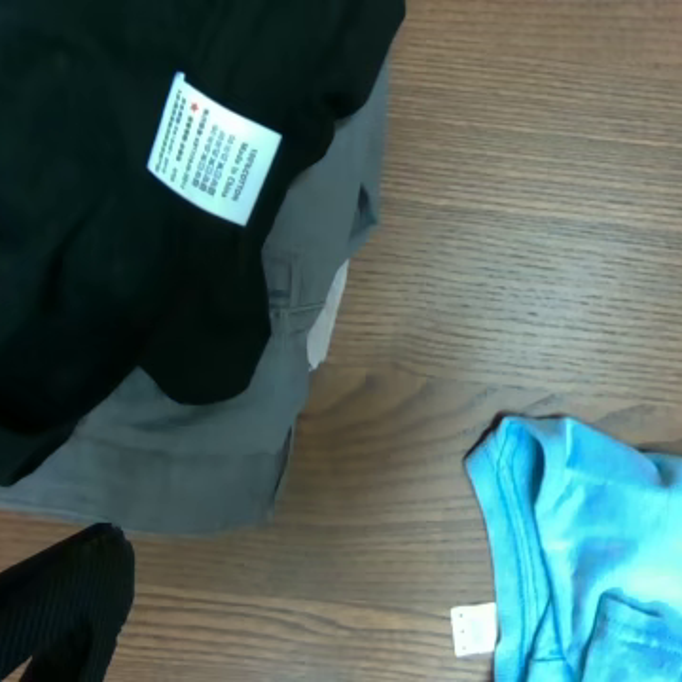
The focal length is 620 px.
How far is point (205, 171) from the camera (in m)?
0.154
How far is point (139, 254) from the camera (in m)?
0.171
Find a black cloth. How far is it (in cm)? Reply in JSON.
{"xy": [29, 275], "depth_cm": 17.0}
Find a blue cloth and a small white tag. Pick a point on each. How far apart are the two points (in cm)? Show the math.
Blue cloth: pixel (612, 520), depth ≈ 31.1 cm
Small white tag: pixel (213, 148), depth ≈ 15.1 cm
Difference in the image plane ≈ 20.1 cm
Depth difference = 31.1 - 15.1 = 16.0 cm
Straight-line distance = √(difference in the image plane² + depth difference²) = √(20.1² + 16.0²) = 25.7 cm
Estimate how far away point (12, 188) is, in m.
0.172
